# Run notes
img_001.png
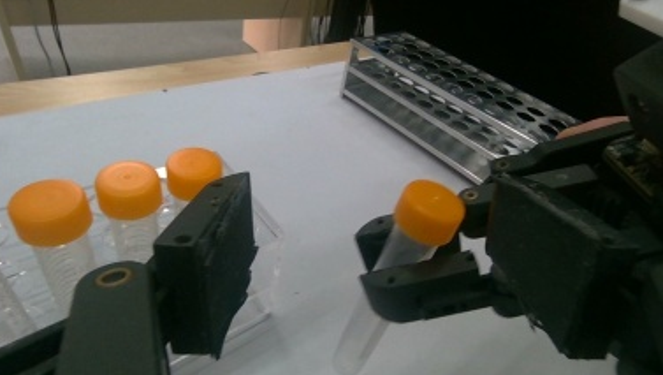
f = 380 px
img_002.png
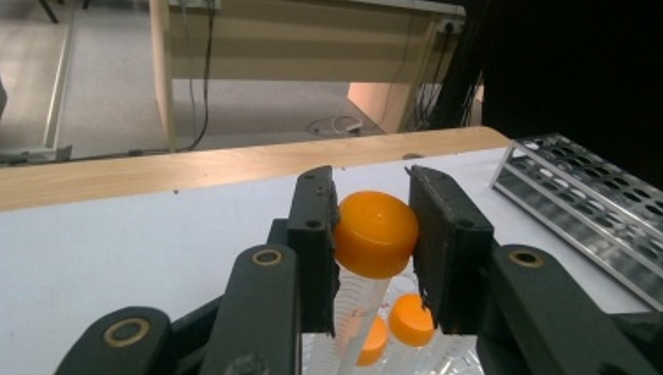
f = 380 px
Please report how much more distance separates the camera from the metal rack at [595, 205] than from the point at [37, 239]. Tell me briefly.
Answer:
My estimate is 12.4 centimetres.
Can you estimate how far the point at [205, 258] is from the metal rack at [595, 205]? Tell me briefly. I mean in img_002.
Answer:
Estimated: 42.3 centimetres.
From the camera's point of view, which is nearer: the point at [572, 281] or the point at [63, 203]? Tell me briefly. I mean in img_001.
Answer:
The nearer one is the point at [572, 281].
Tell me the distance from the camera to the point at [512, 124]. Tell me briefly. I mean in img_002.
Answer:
That's 140.7 centimetres.
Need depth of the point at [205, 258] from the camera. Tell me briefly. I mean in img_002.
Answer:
Its depth is about 32.5 centimetres.
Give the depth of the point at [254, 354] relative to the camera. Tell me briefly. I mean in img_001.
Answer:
Looks like 21.6 centimetres.
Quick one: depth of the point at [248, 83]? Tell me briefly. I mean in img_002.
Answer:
It's about 246.7 centimetres away.
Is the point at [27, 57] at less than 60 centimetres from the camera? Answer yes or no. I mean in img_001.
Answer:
no
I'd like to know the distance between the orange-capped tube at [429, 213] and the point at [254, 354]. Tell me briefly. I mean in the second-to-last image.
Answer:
About 15.1 centimetres, straight-line.
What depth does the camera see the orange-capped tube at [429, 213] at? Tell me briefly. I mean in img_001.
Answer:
Somewhere near 11.8 centimetres.
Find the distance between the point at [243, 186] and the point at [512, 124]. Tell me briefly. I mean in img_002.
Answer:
127.2 centimetres
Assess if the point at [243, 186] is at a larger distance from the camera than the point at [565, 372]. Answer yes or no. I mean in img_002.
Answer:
yes
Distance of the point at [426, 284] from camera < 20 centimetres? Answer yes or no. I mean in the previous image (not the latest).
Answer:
yes
